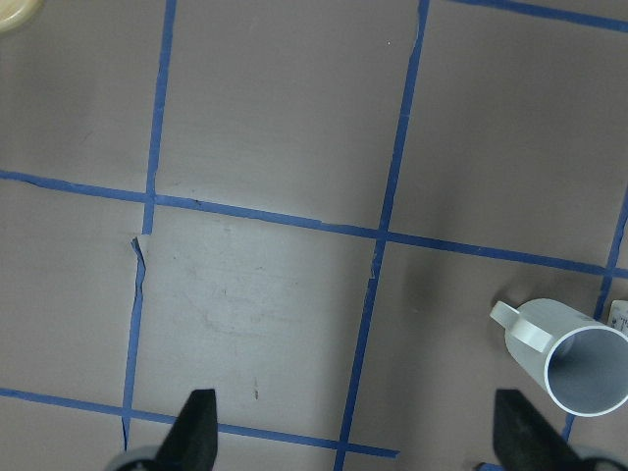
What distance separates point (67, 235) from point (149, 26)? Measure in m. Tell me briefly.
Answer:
Somewhere around 0.227 m.
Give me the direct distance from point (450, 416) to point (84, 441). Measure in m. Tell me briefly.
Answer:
0.405 m
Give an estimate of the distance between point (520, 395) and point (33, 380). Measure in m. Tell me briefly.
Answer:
Straight line: 0.525 m.
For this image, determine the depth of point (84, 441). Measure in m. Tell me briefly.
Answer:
Approximately 0.504 m.
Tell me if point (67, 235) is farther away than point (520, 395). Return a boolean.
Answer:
true
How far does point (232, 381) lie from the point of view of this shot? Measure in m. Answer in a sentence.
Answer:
That's 0.493 m.
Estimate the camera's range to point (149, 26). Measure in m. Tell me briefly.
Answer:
Around 0.443 m.
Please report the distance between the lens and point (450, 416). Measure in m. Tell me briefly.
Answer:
Approximately 0.497 m.
